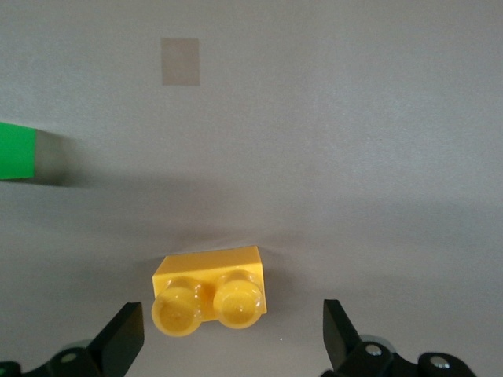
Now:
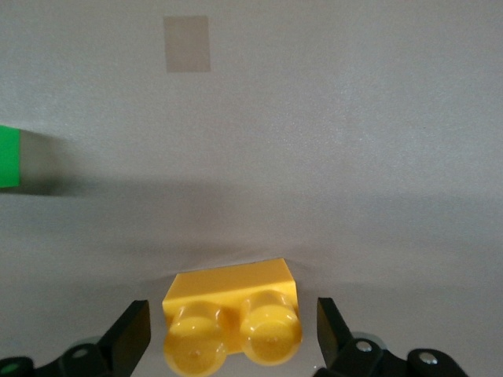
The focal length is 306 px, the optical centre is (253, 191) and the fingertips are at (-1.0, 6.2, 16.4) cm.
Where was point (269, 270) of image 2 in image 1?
[243, 255]
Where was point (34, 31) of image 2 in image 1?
[50, 46]
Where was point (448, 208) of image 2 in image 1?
[398, 208]
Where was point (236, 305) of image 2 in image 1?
[212, 280]
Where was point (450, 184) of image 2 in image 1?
[401, 188]
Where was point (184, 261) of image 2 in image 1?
[172, 246]
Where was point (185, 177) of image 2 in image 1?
[175, 174]
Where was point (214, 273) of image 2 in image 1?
[197, 256]
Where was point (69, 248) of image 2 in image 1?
[74, 231]
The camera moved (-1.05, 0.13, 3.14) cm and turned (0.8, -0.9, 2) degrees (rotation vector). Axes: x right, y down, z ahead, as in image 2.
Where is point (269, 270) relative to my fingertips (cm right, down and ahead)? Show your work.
Match in image 1: (243, 255)
Lens distortion: small
With the camera's turn undone = (243, 255) rotated by (-0.8, 0.9, -2) degrees = (250, 260)
Disparity in x = 250 - 269 = -19 px
Pixels from centre = 250 - 253 = -3 px
Depth = (focal length * move right - pixels from centre * move ahead) / disparity = (306 * (-1.05) - (-3) * 3.14) / (-19) = (-321.3 - (-9.42)) / (-19) = -311.88 / (-19) = 16.4 cm
Right of the camera = (x - centre x) * depth / focal length = (269 - 253) * 16.4 / 306 = 0.9 cm
Down from the camera = (y - centre y) * depth / focal length = (270 - 191) * 16.4 / 306 = 4.2 cm
From the fingertips = (right, down, depth) - fingertips = (0.9, 4.2, 16.4) - (-1.0, 6.2, 16.4) = (1.9, -2.0, 0.0) cm
Between the fingers? no
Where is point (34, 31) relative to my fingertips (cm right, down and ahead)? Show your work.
Match in image 1: (50, 46)
Lens distortion: small
With the camera's turn undone = (50, 46) rotated by (-0.8, 0.9, -2) degrees = (53, 60)
Disparity in y = 60 - 31 = 29 px
Pixels from centre = 60 - 191 = -131 px
Depth = (focal length * move down - pixels from centre * move ahead) / disparity = (306 * 0.13 - (-131) * 3.14) / 29 = (39.78 - (-411.34)) / 29 = 451.12 / 29 = 15.6 cm
Right of the camera ~ -11.3 cm
Down from the camera ~ -8.3 cm
From the fingertips = (right, down, depth) - fingertips = (-11.3, -8.3, 15.6) - (-1.0, 6.2, 16.4) = (-10.3, -14.5, -0.8) cm
Between the fingers? no
